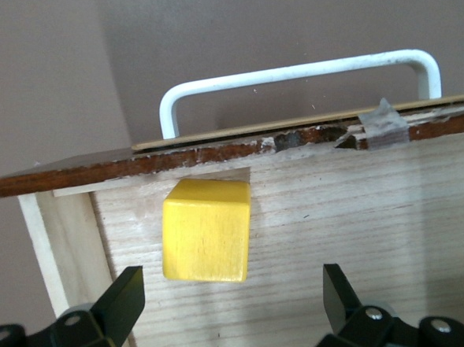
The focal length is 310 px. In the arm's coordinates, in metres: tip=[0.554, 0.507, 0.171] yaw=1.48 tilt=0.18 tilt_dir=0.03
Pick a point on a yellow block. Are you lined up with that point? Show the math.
Yellow block: at (206, 212)
Going straight down, the gripper lands at: (234, 270)
Offset right in the image ≈ -0.013 m
Offset up in the image ≈ 0.034 m
Image right, in the arm's axes = (cos(yaw), sin(yaw)) = (cos(1.48), sin(1.48)) = (0.091, 0.996)
Image up, in the arm's axes = (-sin(yaw), cos(yaw)) = (-0.996, 0.091)
Move = offset right × image right + offset up × image up = -0.013 × (0.091, 0.996) + 0.034 × (-0.996, 0.091) = (-0.035, -0.010) m
Goal = tip + move = (0.554, 0.507) + (-0.035, -0.010) = (0.519, 0.497) m
Length of the move = √((-0.035)² + (-0.010)²) = 0.036 m
Lined up (within 0.02 m)? 0.036 ≥ 0.02, so no
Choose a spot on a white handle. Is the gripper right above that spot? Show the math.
White handle: at (422, 63)
Going straight down, the gripper lands at: (234, 270)
Offset right in the image ≈ 0.110 m
Offset up in the image ≈ 0.106 m
Image right, in the arm's axes = (cos(yaw), sin(yaw)) = (cos(1.48), sin(1.48)) = (0.091, 0.996)
Image up, in the arm's axes = (-sin(yaw), cos(yaw)) = (-0.996, 0.091)
Move = offset right × image right + offset up × image up = 0.110 × (0.091, 0.996) + 0.106 × (-0.996, 0.091) = (-0.096, 0.119) m
Goal = tip + move = (0.554, 0.507) + (-0.096, 0.119) = (0.458, 0.626) m
Length of the move = √((-0.096)² + 0.119²) = 0.153 m
Lined up (within 0.02 m)? 0.153 ≥ 0.02, so no
